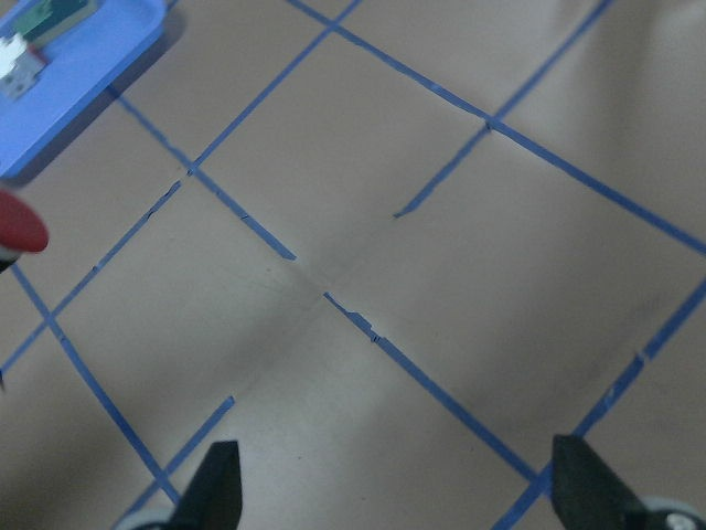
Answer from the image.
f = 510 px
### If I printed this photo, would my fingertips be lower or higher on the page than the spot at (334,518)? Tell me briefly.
The fingertips are higher in the photo.

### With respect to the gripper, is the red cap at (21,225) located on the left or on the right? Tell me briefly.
Left, as far as I can tell.

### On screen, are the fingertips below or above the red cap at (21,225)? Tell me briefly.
In the camera image, the fingertips are below the red cap at (21,225).

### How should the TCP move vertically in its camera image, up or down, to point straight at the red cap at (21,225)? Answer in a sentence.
Move up in the image.

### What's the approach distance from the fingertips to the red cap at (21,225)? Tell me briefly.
8.9 centimetres or so.

